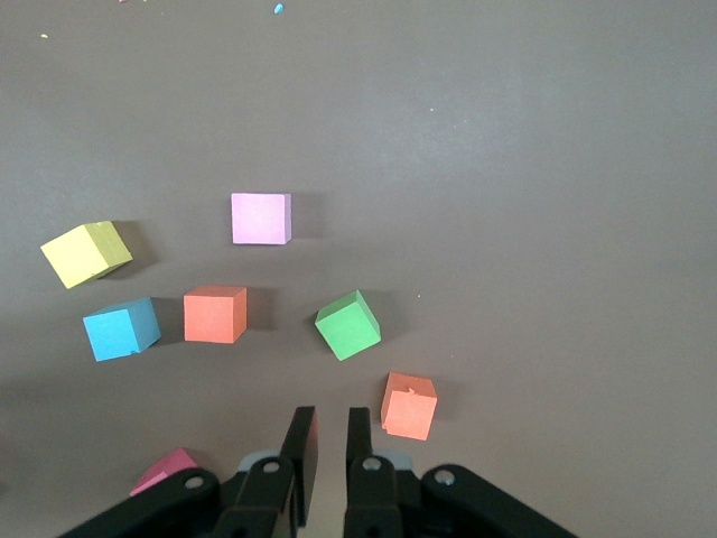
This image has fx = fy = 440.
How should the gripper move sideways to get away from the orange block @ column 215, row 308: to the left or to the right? right
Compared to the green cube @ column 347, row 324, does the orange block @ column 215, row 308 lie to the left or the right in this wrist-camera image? left
